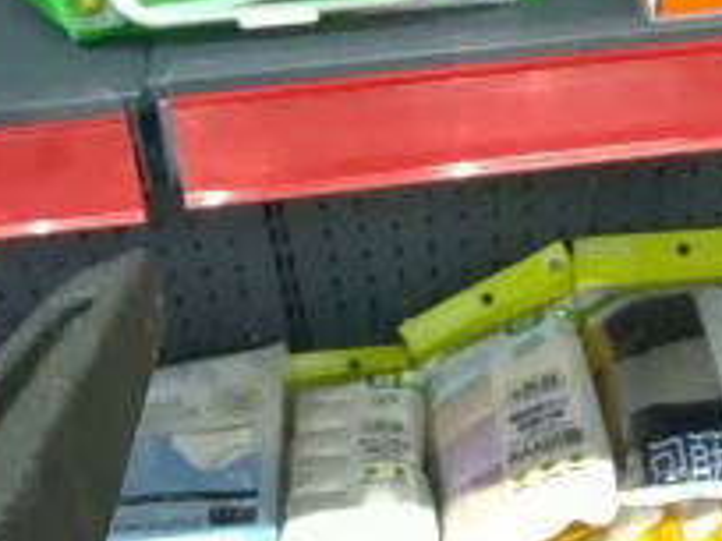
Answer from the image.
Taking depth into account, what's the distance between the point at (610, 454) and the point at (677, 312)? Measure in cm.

11.5 centimeters

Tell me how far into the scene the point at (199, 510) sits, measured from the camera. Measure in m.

0.750 meters

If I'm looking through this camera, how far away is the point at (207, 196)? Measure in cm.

43.4 centimeters

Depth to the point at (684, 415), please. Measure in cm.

68.9 centimeters

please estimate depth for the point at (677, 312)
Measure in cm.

75.1 centimeters

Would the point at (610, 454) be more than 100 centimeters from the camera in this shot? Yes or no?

No

